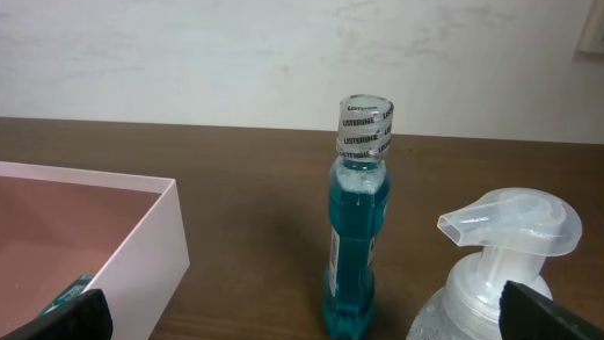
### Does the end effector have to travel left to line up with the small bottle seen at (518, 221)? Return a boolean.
false

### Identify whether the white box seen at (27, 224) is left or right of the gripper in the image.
Left!

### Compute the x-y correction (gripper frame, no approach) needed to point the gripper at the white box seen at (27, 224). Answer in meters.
The in-plane displacement from the gripper axis to the white box seen at (27, 224) amounts to 0.255 meters to the left and 0.124 meters down.

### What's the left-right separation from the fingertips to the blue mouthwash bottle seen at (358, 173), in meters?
For the blue mouthwash bottle seen at (358, 173): 0.039 meters to the right.

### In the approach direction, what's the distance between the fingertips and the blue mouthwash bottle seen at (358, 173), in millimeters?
It's 125 millimeters.

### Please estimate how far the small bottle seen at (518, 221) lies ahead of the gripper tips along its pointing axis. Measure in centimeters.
Something like 4.7 centimeters.

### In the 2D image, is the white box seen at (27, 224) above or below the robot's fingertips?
The white box seen at (27, 224) appears above the robot's fingertips in the 2D image.

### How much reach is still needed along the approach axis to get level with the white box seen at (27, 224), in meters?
Roughly 0.232 meters.

